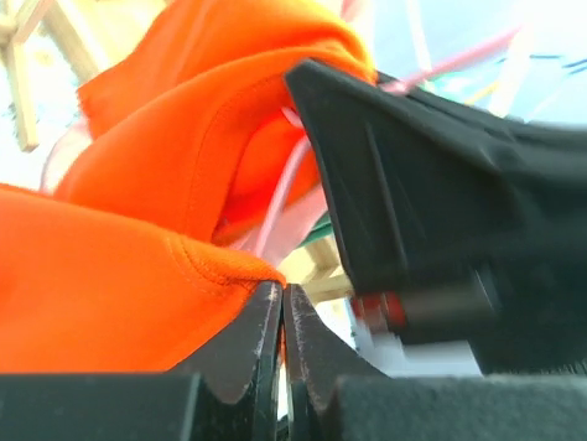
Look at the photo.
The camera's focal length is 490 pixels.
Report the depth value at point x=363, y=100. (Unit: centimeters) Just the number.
16.1

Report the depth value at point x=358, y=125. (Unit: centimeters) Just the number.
16.3

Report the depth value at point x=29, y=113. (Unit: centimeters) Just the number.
54.2

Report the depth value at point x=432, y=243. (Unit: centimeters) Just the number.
15.2

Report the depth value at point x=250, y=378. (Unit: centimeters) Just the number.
7.6

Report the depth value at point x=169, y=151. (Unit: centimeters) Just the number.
20.4

